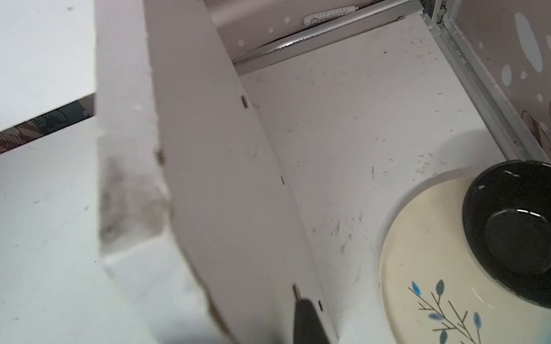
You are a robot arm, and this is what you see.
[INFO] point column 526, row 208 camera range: 354mm
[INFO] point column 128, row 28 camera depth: 68mm
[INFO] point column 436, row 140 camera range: 421mm
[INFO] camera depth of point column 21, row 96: 153mm
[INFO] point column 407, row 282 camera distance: 372mm
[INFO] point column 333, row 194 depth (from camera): 421mm
